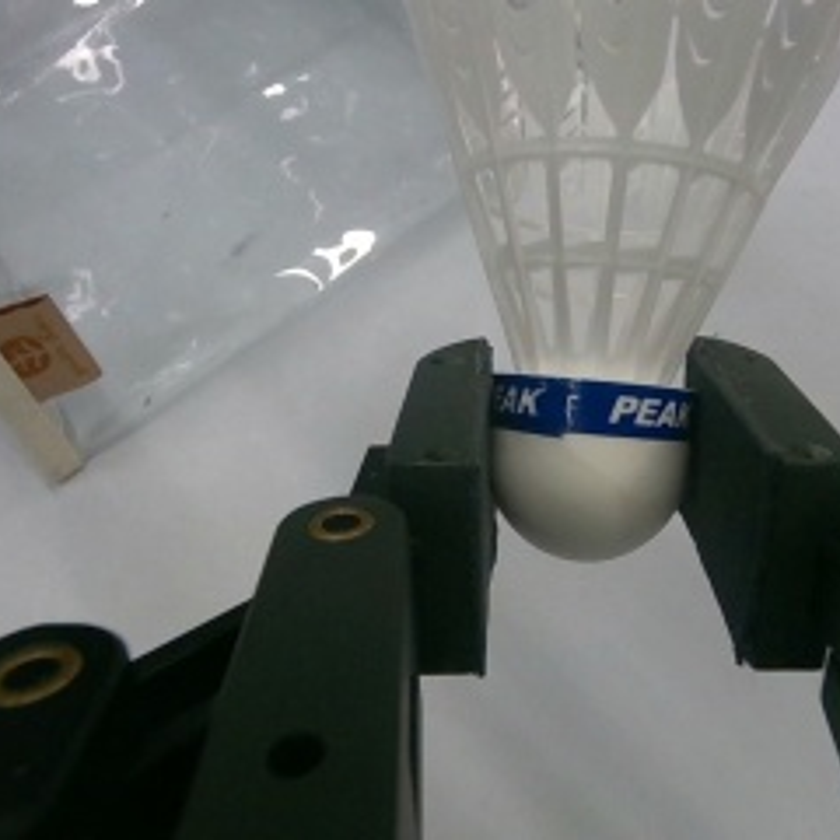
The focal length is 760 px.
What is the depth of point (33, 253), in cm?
26.9
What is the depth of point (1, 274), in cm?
26.6
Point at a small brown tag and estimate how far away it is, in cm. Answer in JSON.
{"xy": [26, 327], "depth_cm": 18.8}
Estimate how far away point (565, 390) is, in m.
0.083
